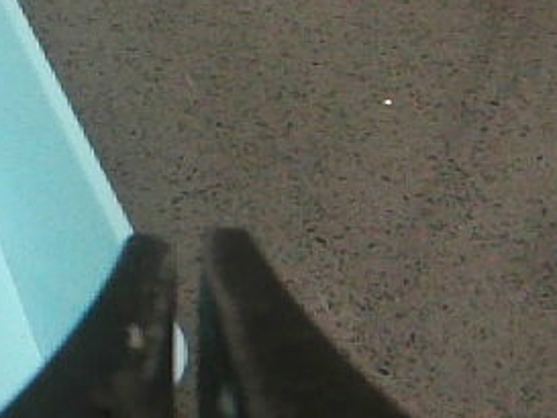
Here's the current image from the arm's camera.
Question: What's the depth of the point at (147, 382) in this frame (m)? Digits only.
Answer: 0.081

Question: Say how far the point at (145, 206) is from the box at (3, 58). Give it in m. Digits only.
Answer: 0.102

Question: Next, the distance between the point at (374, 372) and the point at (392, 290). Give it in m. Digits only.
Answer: 0.035

